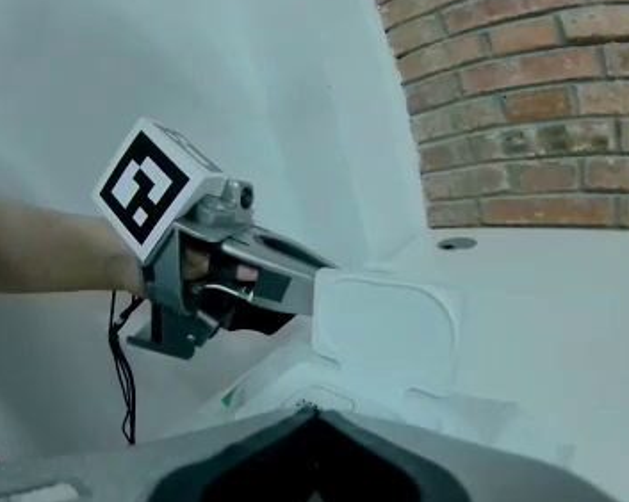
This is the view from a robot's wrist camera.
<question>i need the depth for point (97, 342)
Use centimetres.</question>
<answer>30.0 cm</answer>
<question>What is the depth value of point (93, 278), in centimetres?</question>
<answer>16.7 cm</answer>
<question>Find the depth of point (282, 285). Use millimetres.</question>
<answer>166 mm</answer>
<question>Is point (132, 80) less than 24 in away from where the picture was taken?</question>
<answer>Yep</answer>
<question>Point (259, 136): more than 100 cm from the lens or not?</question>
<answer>Nope</answer>
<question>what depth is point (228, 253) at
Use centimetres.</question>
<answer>15.7 cm</answer>
